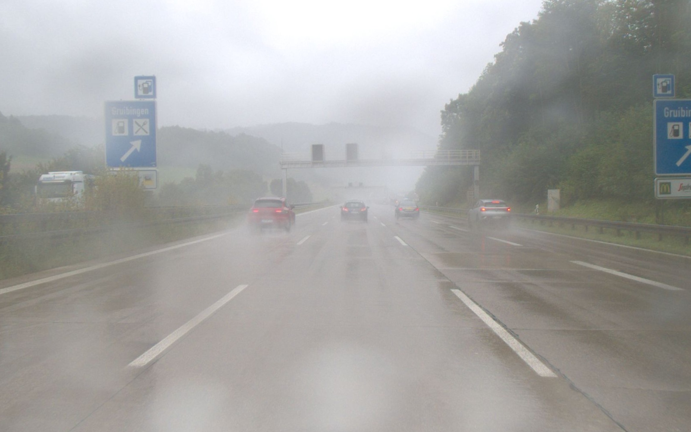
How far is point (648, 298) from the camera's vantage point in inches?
1048

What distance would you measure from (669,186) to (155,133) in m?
19.9

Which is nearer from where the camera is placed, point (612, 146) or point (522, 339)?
point (522, 339)

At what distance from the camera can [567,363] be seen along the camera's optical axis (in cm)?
673

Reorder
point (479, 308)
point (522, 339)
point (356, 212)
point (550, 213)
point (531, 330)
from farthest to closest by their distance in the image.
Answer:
1. point (550, 213)
2. point (356, 212)
3. point (479, 308)
4. point (531, 330)
5. point (522, 339)

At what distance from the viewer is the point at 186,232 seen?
27419 millimetres

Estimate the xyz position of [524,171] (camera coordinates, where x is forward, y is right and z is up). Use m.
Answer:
(56.94, 14.80, 3.52)

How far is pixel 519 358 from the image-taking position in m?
6.92

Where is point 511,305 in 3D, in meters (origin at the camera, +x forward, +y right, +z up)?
(10.37, 2.48, -1.28)

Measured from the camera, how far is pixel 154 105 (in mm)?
27032

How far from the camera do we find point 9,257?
14.1m

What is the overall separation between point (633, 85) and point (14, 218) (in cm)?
2198

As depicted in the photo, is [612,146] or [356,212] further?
[356,212]

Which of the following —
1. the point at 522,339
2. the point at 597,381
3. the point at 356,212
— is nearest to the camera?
the point at 597,381

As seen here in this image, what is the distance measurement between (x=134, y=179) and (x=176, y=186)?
158 cm

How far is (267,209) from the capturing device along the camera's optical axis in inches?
1186

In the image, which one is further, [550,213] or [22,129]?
[550,213]

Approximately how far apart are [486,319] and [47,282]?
8745 mm

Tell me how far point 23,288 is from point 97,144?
15223 mm

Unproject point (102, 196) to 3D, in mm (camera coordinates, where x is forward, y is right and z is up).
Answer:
(26877, -9241, 700)

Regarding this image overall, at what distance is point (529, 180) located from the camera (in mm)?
55542

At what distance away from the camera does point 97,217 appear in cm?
2685

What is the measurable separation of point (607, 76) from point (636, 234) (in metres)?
6.00
